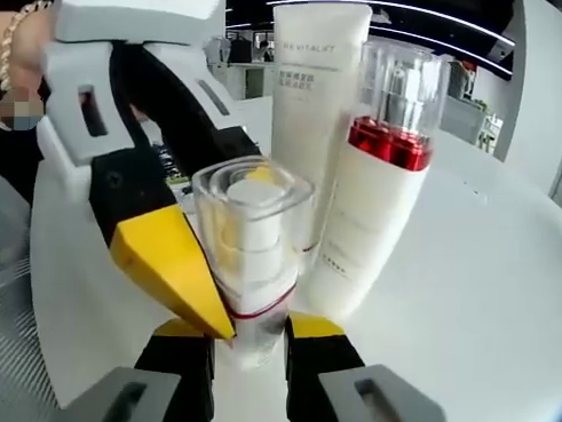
> What's the front-to-back distance from the point at <97, 140> to the point at <195, 37>, relative to the camera?
Around 4.3 centimeters, I think.
> How far does the point at <262, 25> lie from the point of view of this shot?
Its depth is about 395.1 centimeters.
> If I'm looking through this camera, how far away is the point at <52, 230>?
Around 18.3 centimeters.
> Compute the depth of the point at <374, 361> in camera coordinates.
Somewhere near 13.1 centimeters.
